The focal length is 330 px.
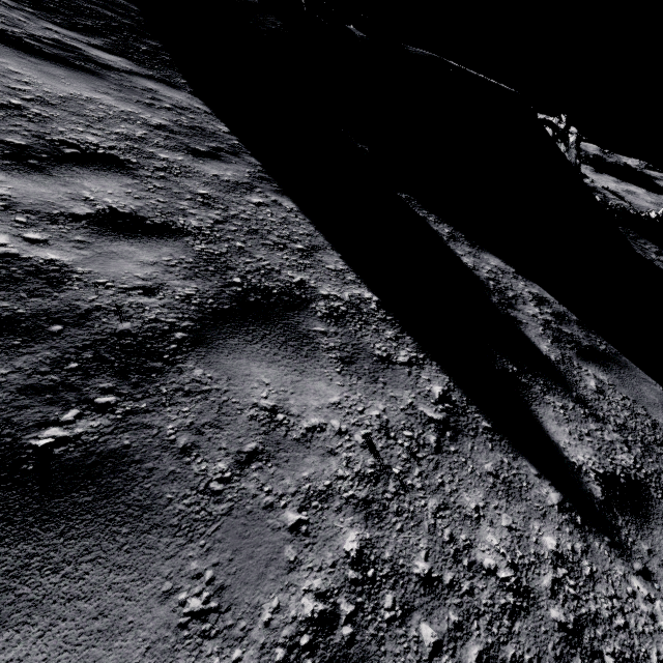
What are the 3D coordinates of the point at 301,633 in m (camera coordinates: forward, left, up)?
(1.17, 0.10, -1.07)

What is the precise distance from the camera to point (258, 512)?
140 centimetres

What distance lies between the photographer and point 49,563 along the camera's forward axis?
3.47 feet

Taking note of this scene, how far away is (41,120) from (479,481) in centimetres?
466

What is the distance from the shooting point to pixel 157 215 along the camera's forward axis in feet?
8.76

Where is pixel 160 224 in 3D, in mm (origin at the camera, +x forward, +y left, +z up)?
(2600, 1344, 841)

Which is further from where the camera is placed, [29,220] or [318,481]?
[29,220]

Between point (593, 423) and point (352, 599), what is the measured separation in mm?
2843

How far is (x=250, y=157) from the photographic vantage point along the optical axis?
448 centimetres

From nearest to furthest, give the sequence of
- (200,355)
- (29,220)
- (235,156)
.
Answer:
(200,355), (29,220), (235,156)

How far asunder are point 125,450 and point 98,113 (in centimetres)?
404

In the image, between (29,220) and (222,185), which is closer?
(29,220)

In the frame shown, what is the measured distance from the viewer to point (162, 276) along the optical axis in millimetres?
2195

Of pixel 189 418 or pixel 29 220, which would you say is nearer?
pixel 189 418

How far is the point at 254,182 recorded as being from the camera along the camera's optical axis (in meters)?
3.92

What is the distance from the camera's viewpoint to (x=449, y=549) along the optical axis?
5.27 ft

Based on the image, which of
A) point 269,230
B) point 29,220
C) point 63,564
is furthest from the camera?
point 269,230

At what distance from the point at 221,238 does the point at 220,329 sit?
1.09 metres

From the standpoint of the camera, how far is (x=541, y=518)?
197 cm

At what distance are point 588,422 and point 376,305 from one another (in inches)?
85.7

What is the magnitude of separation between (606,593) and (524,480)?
614 millimetres

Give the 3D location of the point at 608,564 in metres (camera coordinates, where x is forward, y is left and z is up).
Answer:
(1.92, -1.60, -1.34)

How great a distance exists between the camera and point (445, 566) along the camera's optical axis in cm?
154
